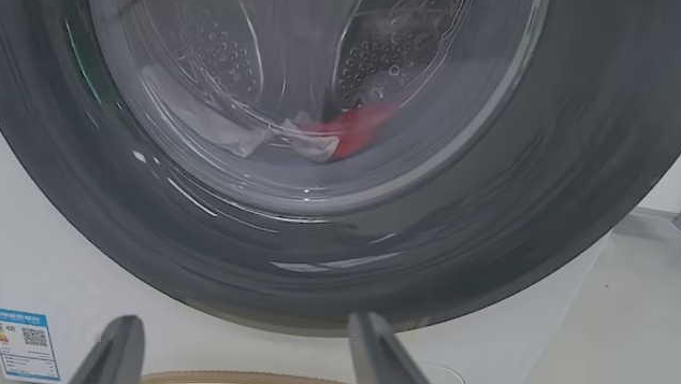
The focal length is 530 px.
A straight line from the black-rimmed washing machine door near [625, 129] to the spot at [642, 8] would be 6 cm long.
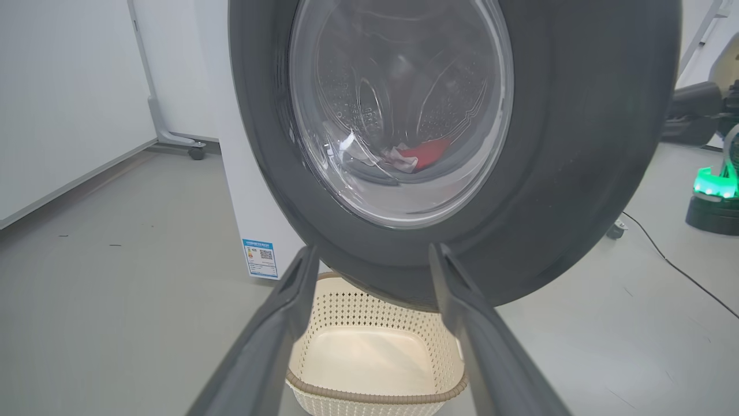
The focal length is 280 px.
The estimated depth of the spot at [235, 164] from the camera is 42 cm.
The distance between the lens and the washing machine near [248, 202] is 45 cm.
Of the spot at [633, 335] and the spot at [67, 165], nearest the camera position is the spot at [633, 335].
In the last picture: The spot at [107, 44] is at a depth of 74 cm.
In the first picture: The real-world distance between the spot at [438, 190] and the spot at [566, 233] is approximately 8 cm.
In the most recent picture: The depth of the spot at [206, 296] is 56 cm.
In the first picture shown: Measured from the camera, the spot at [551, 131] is 35 cm away.
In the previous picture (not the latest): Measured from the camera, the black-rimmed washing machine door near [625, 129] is 32 cm away.
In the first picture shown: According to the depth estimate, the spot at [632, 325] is 89 cm from the camera.
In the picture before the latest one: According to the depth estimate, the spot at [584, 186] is 34 cm from the camera.
